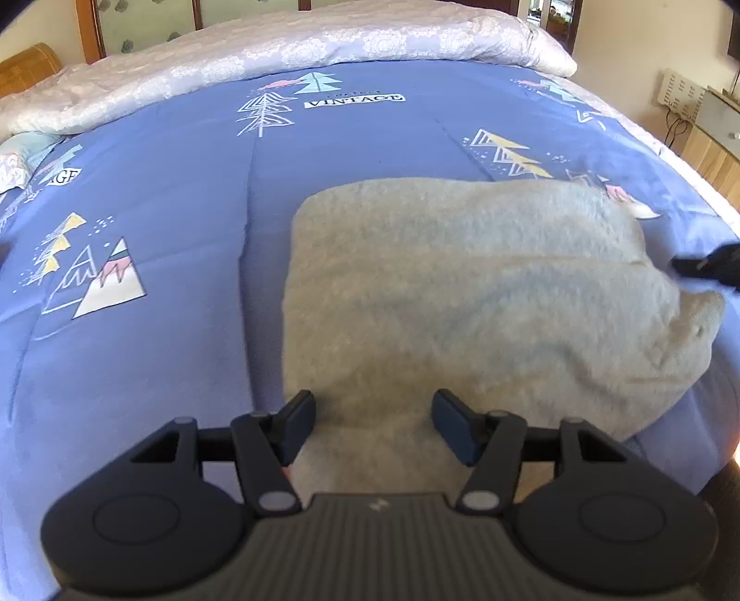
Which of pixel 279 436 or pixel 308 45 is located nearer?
pixel 279 436

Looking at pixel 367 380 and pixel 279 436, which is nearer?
pixel 279 436

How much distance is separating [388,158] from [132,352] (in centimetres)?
30.8

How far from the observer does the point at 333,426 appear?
0.446 ft

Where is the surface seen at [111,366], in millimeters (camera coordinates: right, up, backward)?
(-189, -34, -188)

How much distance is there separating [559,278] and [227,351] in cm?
19.4

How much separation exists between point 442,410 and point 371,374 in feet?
0.112

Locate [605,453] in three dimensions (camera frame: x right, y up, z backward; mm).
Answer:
(60, -36, -72)

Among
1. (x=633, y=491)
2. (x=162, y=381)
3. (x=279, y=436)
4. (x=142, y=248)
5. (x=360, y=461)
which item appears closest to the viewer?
(x=633, y=491)

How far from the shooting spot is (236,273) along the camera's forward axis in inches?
9.46

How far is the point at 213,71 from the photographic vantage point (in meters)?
0.551

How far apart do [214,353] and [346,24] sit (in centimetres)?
88.3

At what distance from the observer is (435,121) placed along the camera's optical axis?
418mm

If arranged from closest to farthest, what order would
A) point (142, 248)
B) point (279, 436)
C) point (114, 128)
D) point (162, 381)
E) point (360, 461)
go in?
point (279, 436) → point (360, 461) → point (162, 381) → point (142, 248) → point (114, 128)

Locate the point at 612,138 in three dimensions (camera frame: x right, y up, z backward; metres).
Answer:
(0.416, 0.320, -0.449)

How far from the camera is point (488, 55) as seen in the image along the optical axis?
66.3 cm

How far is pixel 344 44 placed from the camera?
584 millimetres

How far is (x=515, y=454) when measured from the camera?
0.241 ft

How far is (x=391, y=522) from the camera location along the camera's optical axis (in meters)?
0.053

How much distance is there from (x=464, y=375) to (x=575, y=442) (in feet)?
0.221

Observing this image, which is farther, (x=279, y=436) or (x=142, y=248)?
(x=142, y=248)

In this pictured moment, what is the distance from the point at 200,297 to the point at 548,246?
229mm

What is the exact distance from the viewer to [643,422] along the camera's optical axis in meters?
0.146
